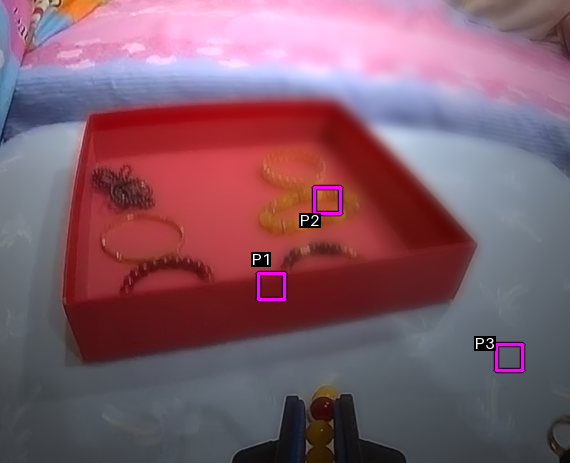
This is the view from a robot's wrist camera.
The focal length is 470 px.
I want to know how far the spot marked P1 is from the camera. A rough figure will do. 24 centimeters
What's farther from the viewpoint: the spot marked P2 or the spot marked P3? the spot marked P2
